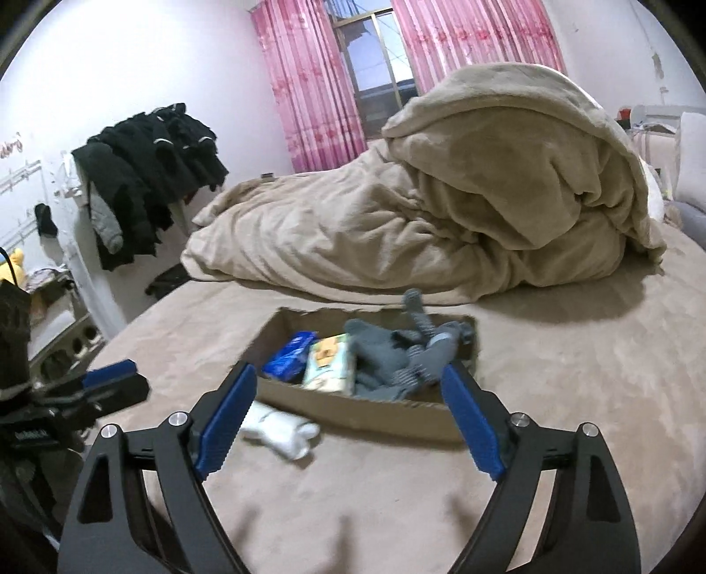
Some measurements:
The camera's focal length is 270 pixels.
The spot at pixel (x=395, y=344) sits 28.4 centimeters from the camera.
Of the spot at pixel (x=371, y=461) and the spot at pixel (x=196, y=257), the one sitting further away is the spot at pixel (x=196, y=257).
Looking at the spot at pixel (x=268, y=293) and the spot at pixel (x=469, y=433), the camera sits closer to the spot at pixel (x=469, y=433).
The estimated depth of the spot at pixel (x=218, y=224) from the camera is 71.8 centimeters.
